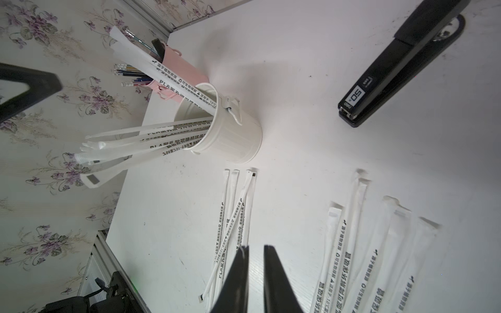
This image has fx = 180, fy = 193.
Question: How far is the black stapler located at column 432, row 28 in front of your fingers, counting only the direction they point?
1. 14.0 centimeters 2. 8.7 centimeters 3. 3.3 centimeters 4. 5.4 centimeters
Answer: 1. 14.0 centimeters

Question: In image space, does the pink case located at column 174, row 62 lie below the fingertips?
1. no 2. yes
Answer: 1. no

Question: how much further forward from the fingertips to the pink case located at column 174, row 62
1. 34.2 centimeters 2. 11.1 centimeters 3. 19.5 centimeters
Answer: 1. 34.2 centimeters

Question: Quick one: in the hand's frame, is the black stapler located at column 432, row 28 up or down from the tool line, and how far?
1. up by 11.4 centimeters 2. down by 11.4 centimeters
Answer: 1. up by 11.4 centimeters

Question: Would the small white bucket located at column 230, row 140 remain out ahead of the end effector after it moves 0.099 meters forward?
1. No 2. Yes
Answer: 2. Yes

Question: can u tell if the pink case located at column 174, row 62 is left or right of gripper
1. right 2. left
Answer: 2. left

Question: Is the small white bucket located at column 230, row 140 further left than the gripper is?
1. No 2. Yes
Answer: 2. Yes

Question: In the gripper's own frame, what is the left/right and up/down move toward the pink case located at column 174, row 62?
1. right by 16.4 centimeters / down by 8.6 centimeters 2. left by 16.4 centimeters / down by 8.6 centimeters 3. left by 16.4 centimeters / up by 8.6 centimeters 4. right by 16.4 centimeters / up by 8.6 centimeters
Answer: 3. left by 16.4 centimeters / up by 8.6 centimeters

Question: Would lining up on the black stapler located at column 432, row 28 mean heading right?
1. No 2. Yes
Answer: 2. Yes

